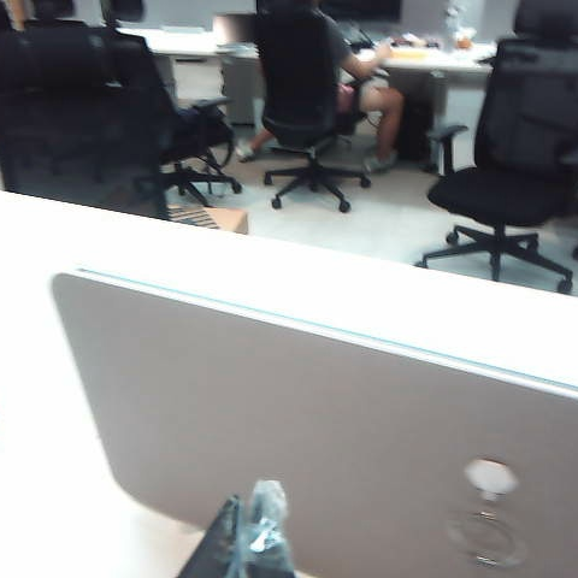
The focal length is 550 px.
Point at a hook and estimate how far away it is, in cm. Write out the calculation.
Pixel: (493, 478)
Edges: (475, 459), (505, 494)
Size in the image = √((505 − 475)² + (494 − 459)²) = 46 px
Real size ≈ 3.6 cm
Depth = focal length × real size ÷ size in the image = 550 × 3.6 ÷ 46 = 43.0 cm
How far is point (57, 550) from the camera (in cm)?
64.4
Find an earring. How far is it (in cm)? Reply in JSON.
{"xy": [487, 535], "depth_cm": 44.8}
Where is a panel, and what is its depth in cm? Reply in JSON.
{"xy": [306, 435], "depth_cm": 47.2}
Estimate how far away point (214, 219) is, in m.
2.161
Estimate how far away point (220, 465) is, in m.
0.550
